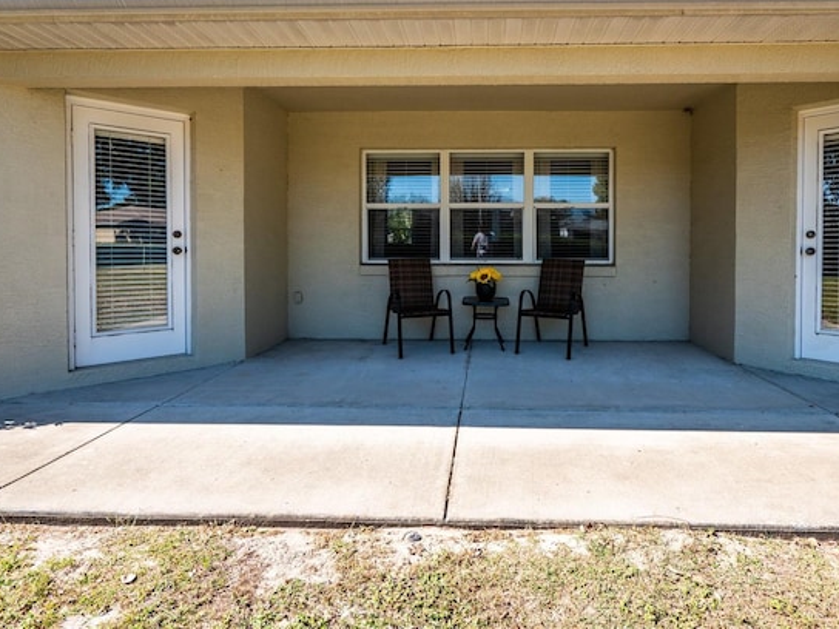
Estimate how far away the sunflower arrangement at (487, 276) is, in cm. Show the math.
Opposite edges: (468, 275), (502, 275)
Physical span ≈ 34.7 cm
Span in pixels = 502 - 468 = 34 px
Focal length ≈ 490 px
Distance from the camera = focal length * physical span / span in pixels = 490 * 34.7 / 34 = 500.1 cm
